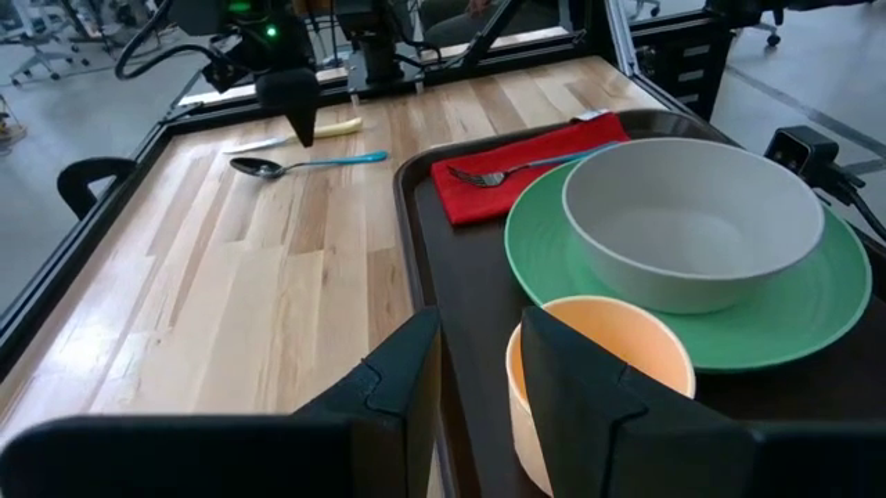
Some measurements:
the pale grey bowl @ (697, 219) offset from the gripper tips along pointing direction: 28 cm.
the cloth @ (475, 205) fingertip range: 37 cm.
left or right from the jaws to the pale grey bowl: Right.
